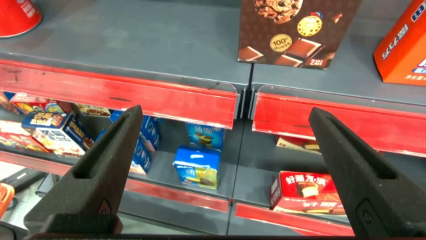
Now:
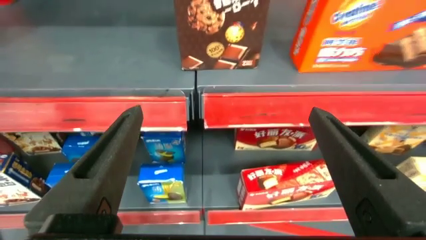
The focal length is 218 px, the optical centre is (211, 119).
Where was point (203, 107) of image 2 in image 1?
[254, 107]
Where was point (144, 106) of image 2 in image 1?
[190, 96]
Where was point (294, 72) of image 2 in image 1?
[376, 80]
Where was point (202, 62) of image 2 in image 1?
[261, 55]
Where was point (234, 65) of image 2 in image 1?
[300, 62]
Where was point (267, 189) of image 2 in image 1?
[305, 197]
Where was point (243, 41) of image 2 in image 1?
[318, 36]
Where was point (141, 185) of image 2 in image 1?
[176, 166]
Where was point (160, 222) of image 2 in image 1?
[187, 202]
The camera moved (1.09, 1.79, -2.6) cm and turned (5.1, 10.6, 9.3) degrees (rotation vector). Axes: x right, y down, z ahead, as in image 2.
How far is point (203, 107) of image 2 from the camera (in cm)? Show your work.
Match in image 1: (254, 107)
Lens distortion: small
With the camera's turn undone = (254, 107) rotated by (-5.1, -10.6, -9.3) degrees = (212, 123)
Disparity in y = 123 - 107 = 16 px
Pixels from centre = 123 - 119 = 4 px
Depth = (focal length * move down - pixels from centre * move ahead) / disparity = (218 * 1.79 - 4 * (-2.6)) / 16 = (390.22 - (-10.4)) / 16 = 400.62 / 16 = 25.0 cm
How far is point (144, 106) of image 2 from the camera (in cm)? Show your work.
Match in image 1: (190, 96)
Lens distortion: small
With the camera's turn undone = (190, 96) rotated by (-5.1, -10.6, -9.3) degrees = (146, 122)
Disparity in y = 122 - 106 = 16 px
Pixels from centre = 122 - 119 = 3 px
Depth = (focal length * move down - pixels from centre * move ahead) / disparity = (218 * 1.79 - 3 * (-2.6)) / 16 = (390.22 - (-7.8)) / 16 = 398.02 / 16 = 24.9 cm
